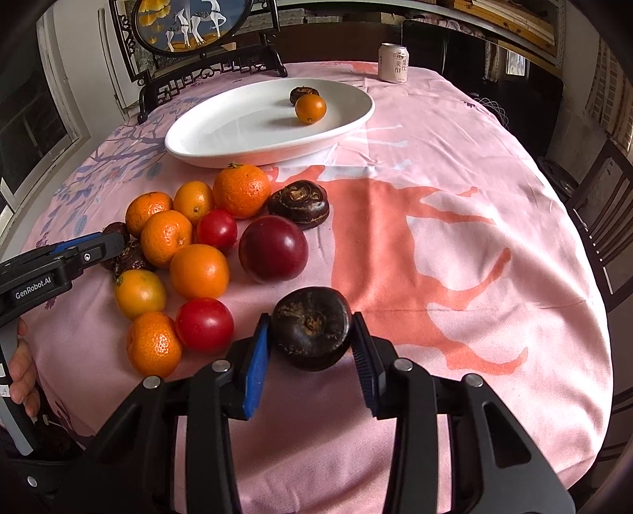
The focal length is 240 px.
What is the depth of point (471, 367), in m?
0.099
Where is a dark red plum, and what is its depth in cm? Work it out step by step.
Pixel: (273, 253)
Endpoints: (238, 250), (308, 246)
Size in pixels = √((308 − 238)² + (250 − 246)²) = 70 px
True size ≈ 4.0 cm
Distance = focal length × true size / size in pixels = 240 × 4.0 / 70 = 13.7 cm
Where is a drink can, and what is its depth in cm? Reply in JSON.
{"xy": [393, 62], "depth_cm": 35.3}
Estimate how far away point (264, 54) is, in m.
0.449
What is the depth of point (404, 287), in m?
0.136
